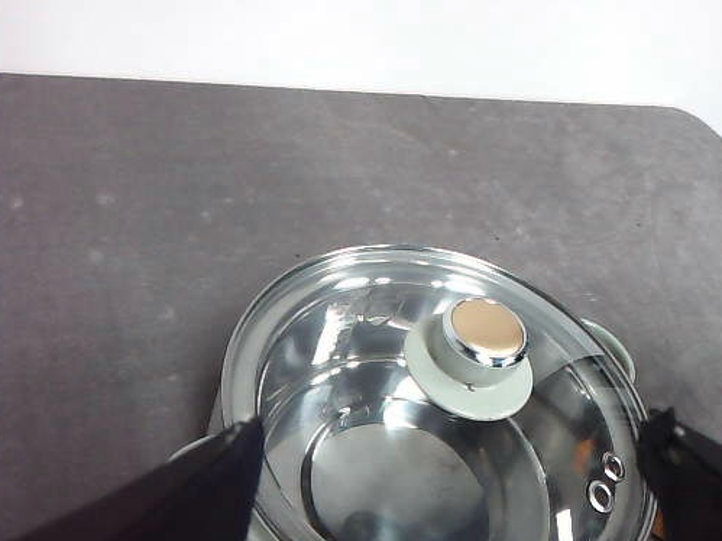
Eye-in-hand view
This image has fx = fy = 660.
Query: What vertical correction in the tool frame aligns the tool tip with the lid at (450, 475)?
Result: 0.20 m down
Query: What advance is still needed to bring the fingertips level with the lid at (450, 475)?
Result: 0.28 m
